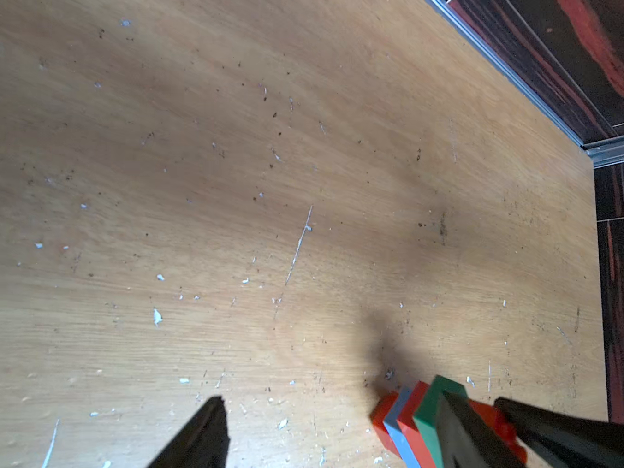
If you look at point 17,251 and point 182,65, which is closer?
point 17,251

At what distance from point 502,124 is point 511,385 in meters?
0.333

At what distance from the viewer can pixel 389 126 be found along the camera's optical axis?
30.4 cm

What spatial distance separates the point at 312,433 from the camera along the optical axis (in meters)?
0.226

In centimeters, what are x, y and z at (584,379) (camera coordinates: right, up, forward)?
(46.1, -23.0, 50.1)

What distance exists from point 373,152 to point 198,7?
0.170 metres

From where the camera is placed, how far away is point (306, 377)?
228 mm

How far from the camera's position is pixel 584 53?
439mm

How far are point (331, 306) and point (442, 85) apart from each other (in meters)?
0.287

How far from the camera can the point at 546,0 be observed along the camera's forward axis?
0.377 meters

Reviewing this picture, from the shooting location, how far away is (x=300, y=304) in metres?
0.231

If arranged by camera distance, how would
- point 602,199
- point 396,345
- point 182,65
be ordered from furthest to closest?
point 602,199 > point 396,345 > point 182,65

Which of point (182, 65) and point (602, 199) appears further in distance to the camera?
point (602, 199)

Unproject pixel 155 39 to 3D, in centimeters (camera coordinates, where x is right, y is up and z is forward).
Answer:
(-9.7, 11.3, 19.8)

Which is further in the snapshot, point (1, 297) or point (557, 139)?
point (557, 139)

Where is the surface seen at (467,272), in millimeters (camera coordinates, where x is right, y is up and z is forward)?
(179, -42, 348)

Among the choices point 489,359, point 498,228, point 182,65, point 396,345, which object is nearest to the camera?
point 182,65

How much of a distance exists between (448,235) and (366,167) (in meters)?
0.129

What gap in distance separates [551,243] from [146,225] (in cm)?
57.4

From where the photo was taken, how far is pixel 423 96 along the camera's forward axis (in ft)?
1.119

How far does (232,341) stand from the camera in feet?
0.666

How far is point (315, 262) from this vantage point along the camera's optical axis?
24.2cm

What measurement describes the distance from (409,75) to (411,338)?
25.7 cm
